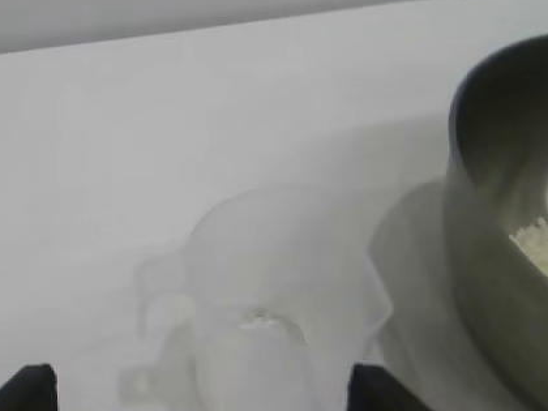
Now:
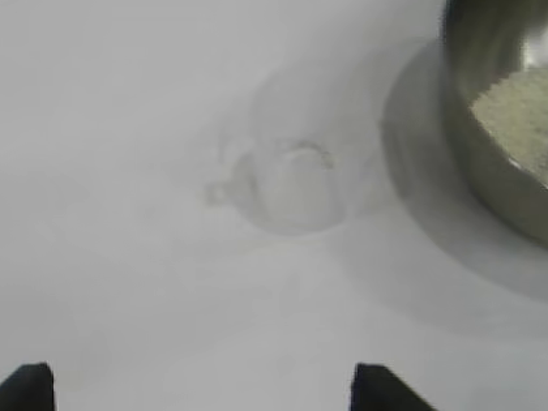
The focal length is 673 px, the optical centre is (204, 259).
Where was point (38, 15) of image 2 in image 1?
out of view
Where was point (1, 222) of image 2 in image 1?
out of view
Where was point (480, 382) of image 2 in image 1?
out of view
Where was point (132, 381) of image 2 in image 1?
out of view
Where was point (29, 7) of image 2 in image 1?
out of view
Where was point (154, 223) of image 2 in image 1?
out of view
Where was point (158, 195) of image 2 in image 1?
hidden
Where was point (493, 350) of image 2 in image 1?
out of view
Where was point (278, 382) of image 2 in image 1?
out of view
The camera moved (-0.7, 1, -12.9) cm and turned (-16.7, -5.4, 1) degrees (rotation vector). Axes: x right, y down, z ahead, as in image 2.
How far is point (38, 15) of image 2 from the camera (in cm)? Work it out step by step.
In image 1: out of view, so can't triangulate
Depth by eye ≈ 46.8 cm
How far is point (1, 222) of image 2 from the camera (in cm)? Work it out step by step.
In image 1: out of view, so can't triangulate
Depth by eye ≈ 39.9 cm
